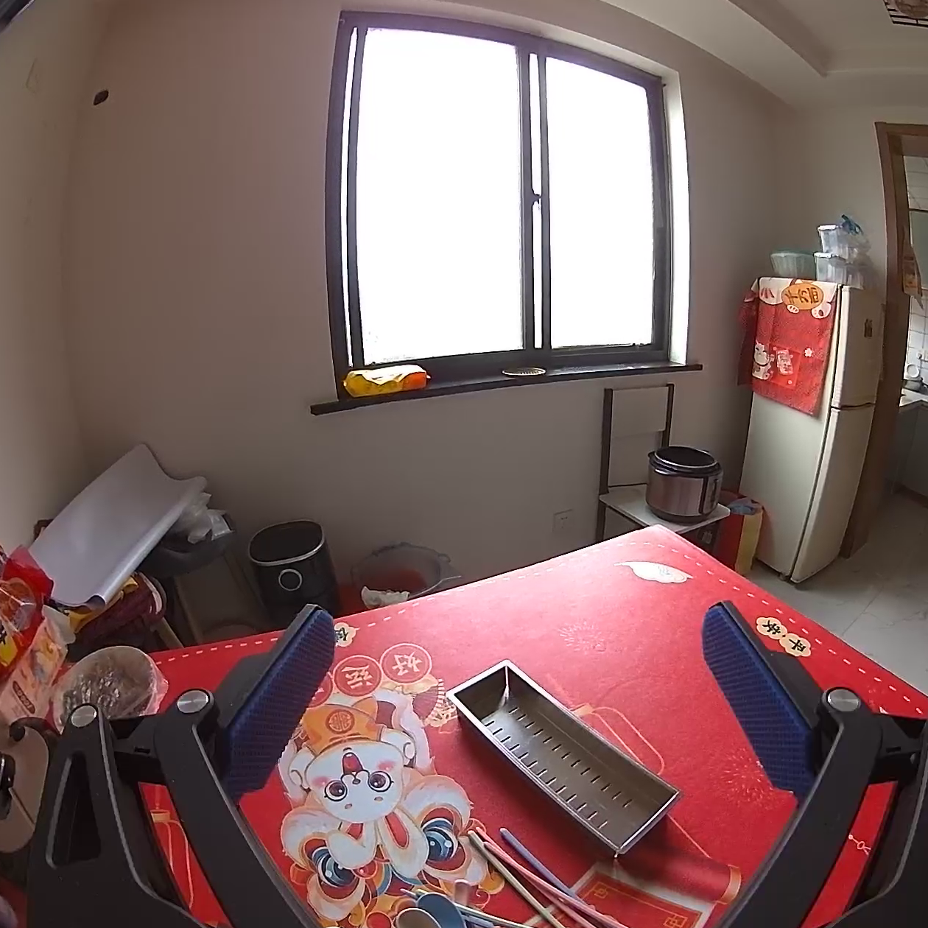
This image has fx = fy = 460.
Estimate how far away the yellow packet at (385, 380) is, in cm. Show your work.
Actual span: about 25.7 cm
Edges: (343, 385), (429, 376)
Apparent span = sqrt((429 - 343)^2 + (385 - 376)^2) = 86 px
Depth = focal length * actual span / apparent span = 460 * 25.7 / 86 = 137.5 cm
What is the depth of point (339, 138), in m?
0.989
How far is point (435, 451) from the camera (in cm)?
142.0
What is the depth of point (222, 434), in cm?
110.2
